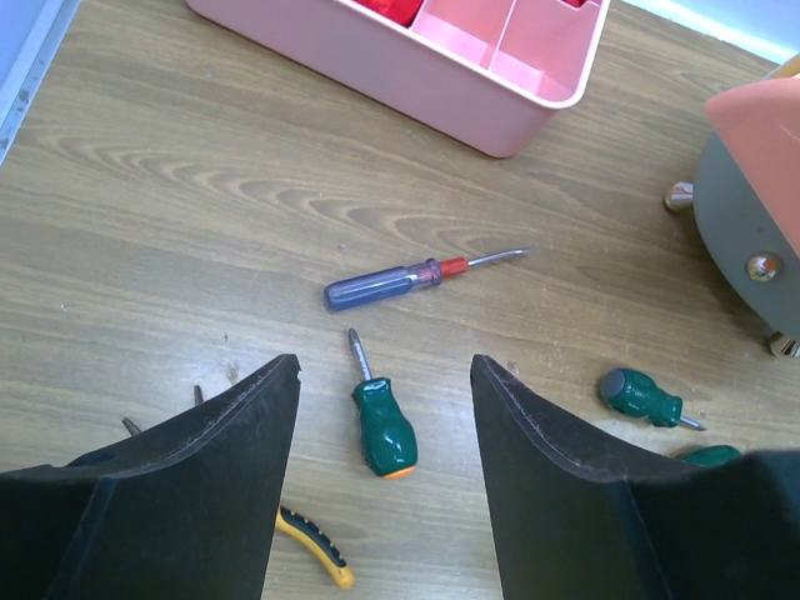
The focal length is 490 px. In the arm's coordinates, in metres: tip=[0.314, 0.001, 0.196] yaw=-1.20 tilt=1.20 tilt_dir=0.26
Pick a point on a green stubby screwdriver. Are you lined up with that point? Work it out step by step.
Green stubby screwdriver: at (381, 426)
Going straight down, the gripper lands at: (321, 417)
Offset right in the picture ≈ 0.034 m
Offset up in the picture ≈ -0.007 m
Picture right, in the arm's axes = (cos(yaw), sin(yaw)) = (cos(-1.20), sin(-1.20)) = (0.362, -0.932)
Picture up, in the arm's axes = (-sin(yaw), cos(yaw)) = (0.932, 0.362)
Move = offset right × picture right + offset up × picture up = 0.034 × (0.362, -0.932) + (-0.007) × (0.932, 0.362) = (0.006, -0.034) m
Target = tip + move = (0.314, 0.001) + (0.006, -0.034) = (0.320, -0.033) m
Length of the move = √(0.006² + (-0.034)²) = 0.035 m
Lined up (within 0.02 m)? 0.035 ≥ 0.02, so no
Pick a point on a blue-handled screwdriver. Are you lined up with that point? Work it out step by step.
Blue-handled screwdriver: at (388, 281)
Going straight down, the gripper lands at: (321, 417)
Offset right in the picture ≈ 0.039 m
Offset up in the picture ≈ 0.090 m
Picture right, in the arm's axes = (cos(yaw), sin(yaw)) = (cos(-1.20), sin(-1.20)) = (0.362, -0.932)
Picture up, in the arm's axes = (-sin(yaw), cos(yaw)) = (0.932, 0.362)
Move = offset right × picture right + offset up × picture up = 0.039 × (0.362, -0.932) + 0.090 × (0.932, 0.362) = (0.098, -0.004) m
Target = tip + move = (0.314, 0.001) + (0.098, -0.004) = (0.412, -0.003) m
Length of the move = √(0.098² + (-0.004)²) = 0.098 m
Lined up (within 0.02 m)? 0.098 ≥ 0.02, so no
